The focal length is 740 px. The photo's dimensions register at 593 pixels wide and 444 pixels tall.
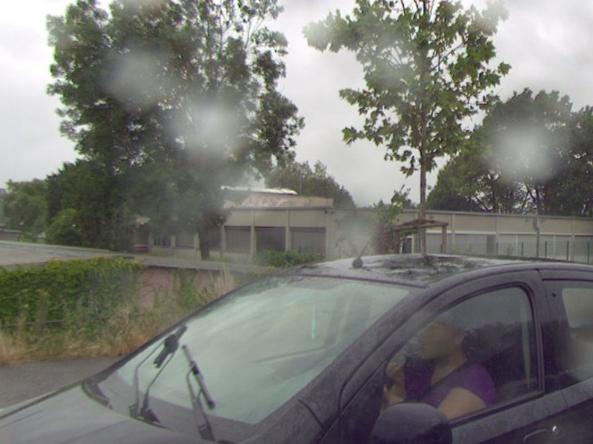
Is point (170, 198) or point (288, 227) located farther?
point (288, 227)

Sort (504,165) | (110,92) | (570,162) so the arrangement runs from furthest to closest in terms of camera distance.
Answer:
1. (504,165)
2. (570,162)
3. (110,92)

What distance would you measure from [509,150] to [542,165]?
16.1ft

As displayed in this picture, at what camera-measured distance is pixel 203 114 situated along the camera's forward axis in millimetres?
37551

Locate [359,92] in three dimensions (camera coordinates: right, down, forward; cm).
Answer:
(115, -224, 1341)

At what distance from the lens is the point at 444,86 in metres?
12.0

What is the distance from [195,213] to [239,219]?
23511mm

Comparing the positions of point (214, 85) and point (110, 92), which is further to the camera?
point (214, 85)

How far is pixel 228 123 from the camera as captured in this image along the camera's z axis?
36.1 m

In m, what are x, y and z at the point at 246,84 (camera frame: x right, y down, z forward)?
(-2.57, -7.04, 40.42)

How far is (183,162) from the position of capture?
38.2 m

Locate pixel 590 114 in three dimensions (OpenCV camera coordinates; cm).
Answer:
(2753, -984, 6709)

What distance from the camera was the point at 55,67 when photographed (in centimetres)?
3211

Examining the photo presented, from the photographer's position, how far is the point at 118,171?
117 feet

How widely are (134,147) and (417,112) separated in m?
24.2

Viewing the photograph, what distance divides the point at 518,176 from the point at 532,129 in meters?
4.67

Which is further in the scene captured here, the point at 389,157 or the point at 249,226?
the point at 249,226

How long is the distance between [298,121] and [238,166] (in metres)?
4.13

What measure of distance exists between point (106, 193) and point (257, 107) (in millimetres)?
7783

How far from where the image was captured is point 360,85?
527 inches

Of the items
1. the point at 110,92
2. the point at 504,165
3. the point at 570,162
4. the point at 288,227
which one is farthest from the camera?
the point at 504,165

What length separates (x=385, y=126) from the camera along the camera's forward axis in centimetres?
1372

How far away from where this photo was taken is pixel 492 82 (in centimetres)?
1207
